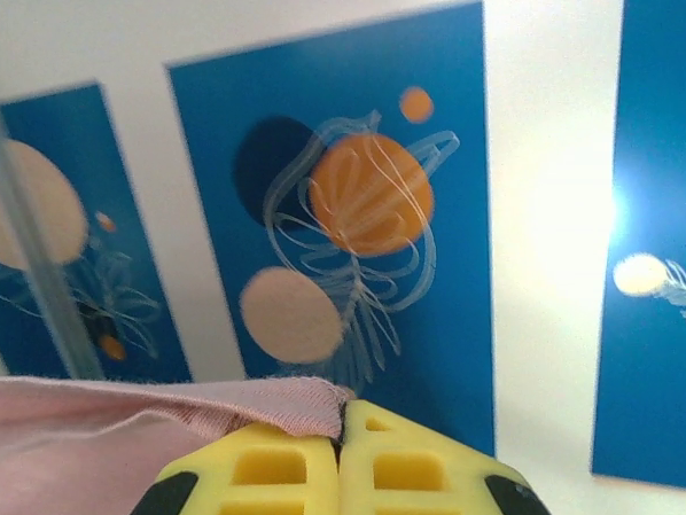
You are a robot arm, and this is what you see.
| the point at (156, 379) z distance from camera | 87.9 cm. |
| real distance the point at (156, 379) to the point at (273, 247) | 42.9 cm. |
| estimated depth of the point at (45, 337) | 86.3 cm. |
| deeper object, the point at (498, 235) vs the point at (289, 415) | The point at (498, 235). |
